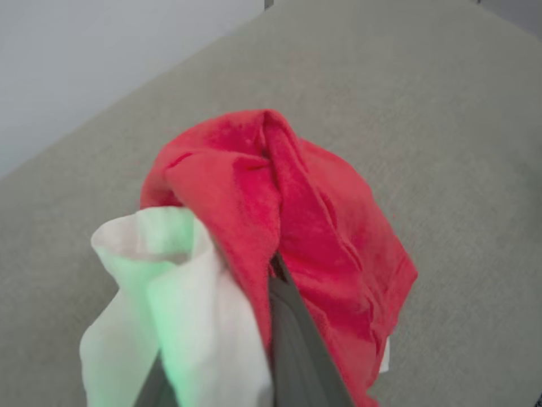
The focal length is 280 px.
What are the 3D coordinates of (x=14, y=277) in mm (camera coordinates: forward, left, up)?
(225, 231, -68)

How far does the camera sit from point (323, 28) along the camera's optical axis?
368 mm

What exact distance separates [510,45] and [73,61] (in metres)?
0.607

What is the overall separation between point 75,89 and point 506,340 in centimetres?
58.4

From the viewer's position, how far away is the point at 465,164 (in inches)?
11.48

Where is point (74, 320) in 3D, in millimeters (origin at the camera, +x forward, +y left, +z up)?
(212, 161, -96)

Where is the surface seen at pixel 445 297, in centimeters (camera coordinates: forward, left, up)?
(24.3, -14.6, -7.9)

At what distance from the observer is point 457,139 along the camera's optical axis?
0.302 meters

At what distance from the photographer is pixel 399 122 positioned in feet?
0.992

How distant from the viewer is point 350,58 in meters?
0.340

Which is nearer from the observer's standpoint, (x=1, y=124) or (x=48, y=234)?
(x=48, y=234)

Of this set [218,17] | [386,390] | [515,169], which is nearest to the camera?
[386,390]

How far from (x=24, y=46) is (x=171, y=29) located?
222 millimetres

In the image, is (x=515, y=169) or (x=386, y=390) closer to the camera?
(x=386, y=390)

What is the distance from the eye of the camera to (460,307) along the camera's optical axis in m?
0.242

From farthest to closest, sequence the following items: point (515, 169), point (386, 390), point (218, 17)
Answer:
point (218, 17) → point (515, 169) → point (386, 390)

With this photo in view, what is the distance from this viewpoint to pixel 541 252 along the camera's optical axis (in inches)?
10.62

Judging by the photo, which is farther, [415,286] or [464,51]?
[464,51]

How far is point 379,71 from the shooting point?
1.093 ft

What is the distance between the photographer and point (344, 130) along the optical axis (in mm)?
292

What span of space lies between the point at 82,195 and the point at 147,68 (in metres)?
0.298

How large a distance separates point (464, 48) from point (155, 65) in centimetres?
46.9

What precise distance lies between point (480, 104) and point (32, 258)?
0.498 meters
